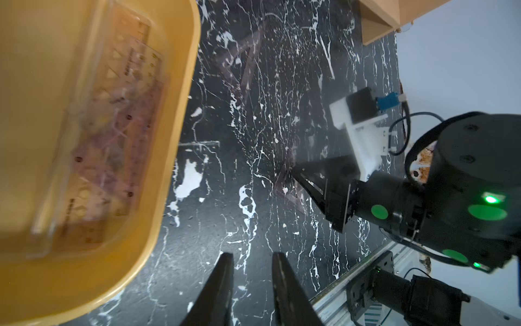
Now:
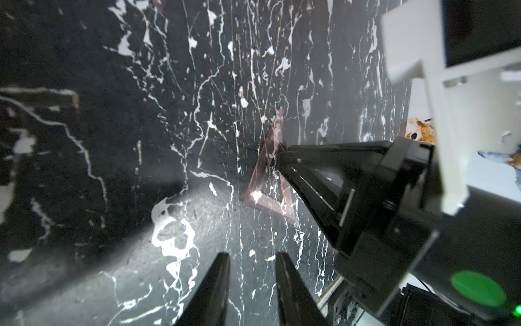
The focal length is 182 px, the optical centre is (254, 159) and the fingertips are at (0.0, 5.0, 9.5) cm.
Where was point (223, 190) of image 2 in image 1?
[268, 185]
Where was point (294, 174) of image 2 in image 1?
[302, 178]
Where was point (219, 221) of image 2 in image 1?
[267, 201]
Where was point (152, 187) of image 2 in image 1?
[240, 179]
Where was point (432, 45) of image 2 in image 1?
[347, 117]
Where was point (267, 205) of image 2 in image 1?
[291, 197]
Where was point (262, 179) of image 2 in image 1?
[287, 181]
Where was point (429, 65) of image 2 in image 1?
[347, 124]
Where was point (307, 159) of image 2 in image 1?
[310, 167]
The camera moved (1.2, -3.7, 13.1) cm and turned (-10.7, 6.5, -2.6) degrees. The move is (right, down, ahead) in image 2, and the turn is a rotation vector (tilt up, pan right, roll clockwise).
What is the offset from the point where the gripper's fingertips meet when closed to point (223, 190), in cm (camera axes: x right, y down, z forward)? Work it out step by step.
Match in image 1: (268, 185)
Lens distortion: small
Without the rotation = (268, 185) rotated by (10.7, -6.5, 2.6) degrees = (247, 151)
Disparity in y = 151 − 190 = -39 px
Pixels from centre = 151 − 159 = -8 px
Depth = (focal length × move down − pixels from centre × move ahead) / disparity = (182 × (-3.7) − (-8) × 13.1) / (-39) = (-673.4 − (-104.8)) / (-39) = -568.6 / (-39) = 14.6 cm
Right of the camera = (x − centre x) × depth / focal length = (223 − 254) × 14.6 / 182 = -2.5 cm
Down from the camera = (y − centre y) × depth / focal length = (190 − 159) × 14.6 / 182 = 2.5 cm
Offset = (right, down, depth) − fingertips = (-2.5, 2.5, 14.6) − (0.0, 5.0, 9.5) = (-2.5, -2.5, 5.1) cm
Between the fingers? no
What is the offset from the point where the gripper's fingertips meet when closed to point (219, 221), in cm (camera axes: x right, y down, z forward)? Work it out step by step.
Match in image 1: (267, 201)
Lens distortion: small
Without the rotation = (267, 201) rotated by (10.7, -6.5, 2.6) degrees = (245, 166)
Disparity in y = 166 − 221 = -55 px
Pixels from centre = 166 − 159 = 7 px
Depth = (focal length × move down − pixels from centre × move ahead) / disparity = (182 × (-3.7) − 7 × 13.1) / (-55) = (-673.4 − 91.7) / (-55) = -765.1 / (-55) = 13.9 cm
Right of the camera ≈ -2.6 cm
Down from the camera ≈ 4.4 cm
Offset = (right, down, depth) − fingertips = (-2.6, 4.4, 13.9) − (0.0, 5.0, 9.5) = (-2.6, -0.6, 4.4) cm
Between the fingers? no
